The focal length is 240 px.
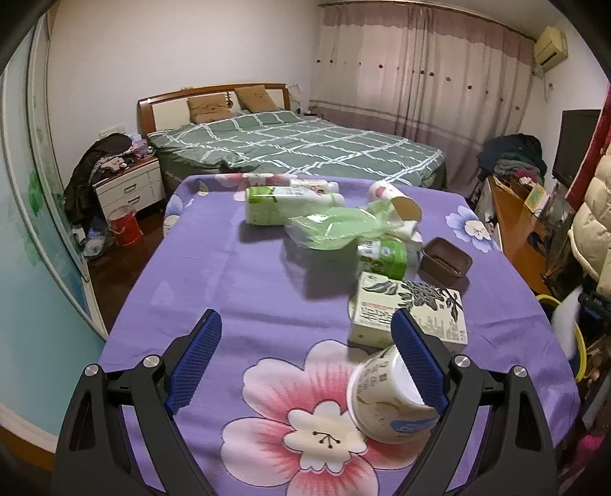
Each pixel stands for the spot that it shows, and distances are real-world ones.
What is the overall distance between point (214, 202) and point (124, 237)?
5.000 ft

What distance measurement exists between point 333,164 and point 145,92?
1.909 m

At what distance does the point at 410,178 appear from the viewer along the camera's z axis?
1057 mm

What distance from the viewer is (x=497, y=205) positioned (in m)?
1.040

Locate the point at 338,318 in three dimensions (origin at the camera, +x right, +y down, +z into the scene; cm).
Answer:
(3.6, 7.0, 23.5)

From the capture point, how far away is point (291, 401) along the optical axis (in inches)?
6.47

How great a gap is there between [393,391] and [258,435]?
10.8cm

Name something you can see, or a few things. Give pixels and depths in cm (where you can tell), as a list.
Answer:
- bottle (282, 203): 33.1 cm
- paper roll (396, 200)
- purple flowered tablecloth (248, 274): 27.7 cm
- green plastic bag (336, 225): 29.0 cm
- tipped paper cup (385, 400): 13.1 cm
- green carton (381, 257): 24.3 cm

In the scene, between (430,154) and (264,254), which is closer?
(264,254)

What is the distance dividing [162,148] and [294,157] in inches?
46.82

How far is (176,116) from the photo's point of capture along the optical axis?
68.70 inches

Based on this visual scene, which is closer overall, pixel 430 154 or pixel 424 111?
pixel 430 154

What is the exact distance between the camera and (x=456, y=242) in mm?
356

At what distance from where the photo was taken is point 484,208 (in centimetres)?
143.7

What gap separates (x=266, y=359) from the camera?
193mm

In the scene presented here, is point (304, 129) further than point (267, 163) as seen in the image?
Yes

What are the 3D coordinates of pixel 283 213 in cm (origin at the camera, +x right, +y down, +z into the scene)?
(-2.8, -5.4, 33.9)

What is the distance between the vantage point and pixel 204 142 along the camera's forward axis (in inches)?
60.13
